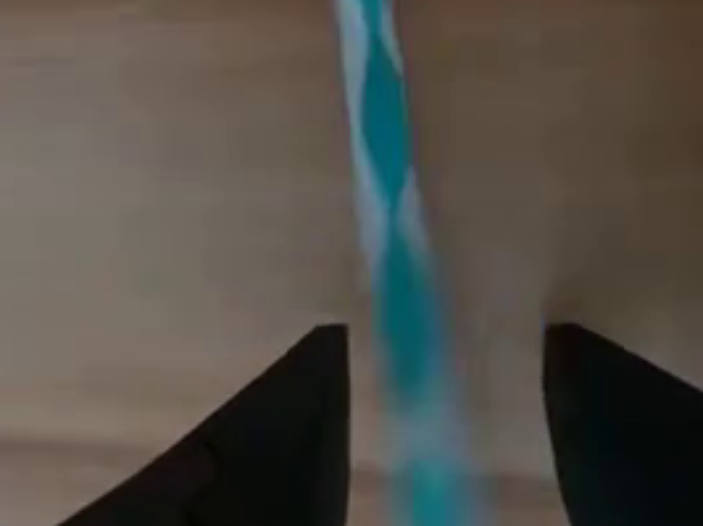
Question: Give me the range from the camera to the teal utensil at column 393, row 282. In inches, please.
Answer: 4.5

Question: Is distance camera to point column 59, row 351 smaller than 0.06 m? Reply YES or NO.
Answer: NO

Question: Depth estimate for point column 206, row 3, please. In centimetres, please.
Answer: 10.1

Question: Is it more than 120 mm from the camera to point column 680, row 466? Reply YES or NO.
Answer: NO

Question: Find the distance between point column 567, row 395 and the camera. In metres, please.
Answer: 0.098

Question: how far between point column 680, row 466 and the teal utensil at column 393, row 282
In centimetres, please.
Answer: 5.1

